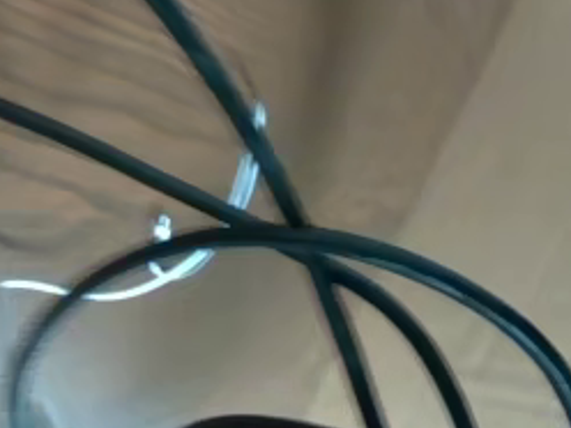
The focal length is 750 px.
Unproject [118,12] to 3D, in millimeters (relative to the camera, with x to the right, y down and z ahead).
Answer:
(-67, -80, 291)

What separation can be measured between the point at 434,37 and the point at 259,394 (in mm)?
378

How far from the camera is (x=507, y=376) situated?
0.922 m

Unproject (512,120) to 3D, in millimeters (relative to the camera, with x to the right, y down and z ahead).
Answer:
(265, -111, 915)

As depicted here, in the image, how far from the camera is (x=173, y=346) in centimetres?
50.4

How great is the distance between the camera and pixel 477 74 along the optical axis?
0.924 meters

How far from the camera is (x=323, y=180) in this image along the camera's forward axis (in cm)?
60.6

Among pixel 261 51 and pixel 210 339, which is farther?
pixel 210 339

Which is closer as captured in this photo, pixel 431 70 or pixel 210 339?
pixel 210 339

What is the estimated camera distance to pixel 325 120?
54.7cm

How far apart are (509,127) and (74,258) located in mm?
687

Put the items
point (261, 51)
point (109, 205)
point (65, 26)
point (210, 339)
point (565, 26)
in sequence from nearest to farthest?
1. point (65, 26)
2. point (109, 205)
3. point (261, 51)
4. point (210, 339)
5. point (565, 26)

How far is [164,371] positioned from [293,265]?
6.96 inches

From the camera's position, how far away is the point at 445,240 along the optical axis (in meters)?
0.944

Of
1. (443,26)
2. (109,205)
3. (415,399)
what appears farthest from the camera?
(415,399)

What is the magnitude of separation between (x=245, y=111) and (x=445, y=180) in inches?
22.90

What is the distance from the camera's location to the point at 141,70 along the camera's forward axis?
0.322 meters

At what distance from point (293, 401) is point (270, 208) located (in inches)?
16.97

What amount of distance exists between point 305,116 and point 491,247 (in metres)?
0.483

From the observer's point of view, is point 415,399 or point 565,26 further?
point 415,399

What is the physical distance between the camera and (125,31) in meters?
0.300

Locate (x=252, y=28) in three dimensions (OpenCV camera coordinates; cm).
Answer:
(-1.8, -9.7, 39.2)

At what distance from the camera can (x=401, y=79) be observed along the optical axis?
664mm
